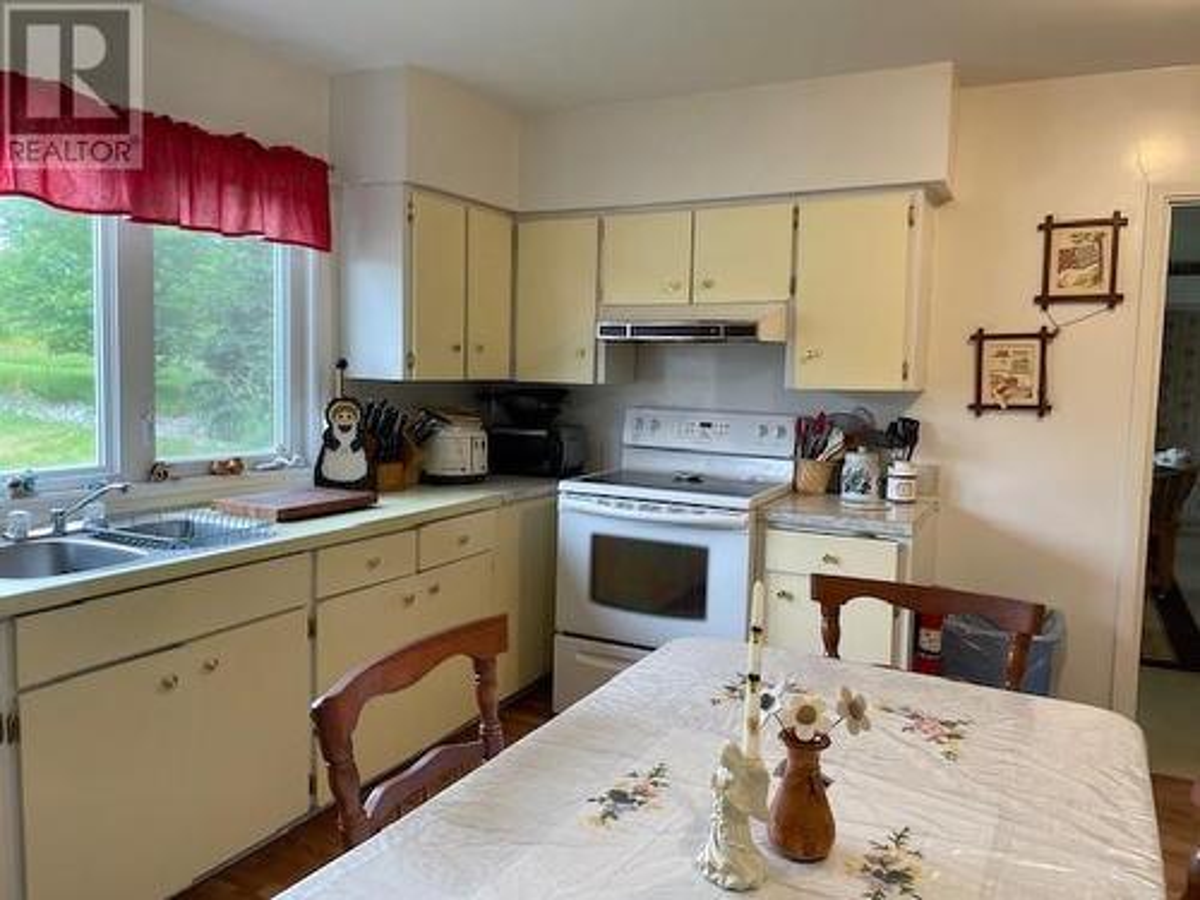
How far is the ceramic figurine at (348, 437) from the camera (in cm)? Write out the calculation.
Edge pixels: (346, 396), (342, 488)
Actual size ≈ 30.5 cm
Apparent size = √((346 - 342)² + (488 - 396)²) = 92 px
Focal length ≈ 900 px
Depth = focal length × actual size / apparent size = 900 × 30.5 / 92 = 298.4 cm
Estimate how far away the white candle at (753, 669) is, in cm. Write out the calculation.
Edge pixels: (757, 580), (750, 756)
Actual size ≈ 20.3 cm
Apparent size = √((757 - 750)² + (756 - 580)²) = 176 px
Depth = focal length × actual size / apparent size = 900 × 20.3 / 176 = 103.8 cm
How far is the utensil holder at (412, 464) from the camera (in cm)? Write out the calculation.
Edge pixels: (411, 441), (411, 486)
Actual size ≈ 16.4 cm
Apparent size = 486 - 441 = 45 px
Depth = focal length × actual size / apparent size = 900 × 16.4 / 45 = 328.0 cm
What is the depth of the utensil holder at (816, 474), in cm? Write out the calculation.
Edge pixels: (794, 477), (837, 477)
Actual size ≈ 15.5 cm
Apparent size = 837 - 794 = 43 px
Depth = focal length × actual size / apparent size = 900 × 15.5 / 43 = 324.4 cm
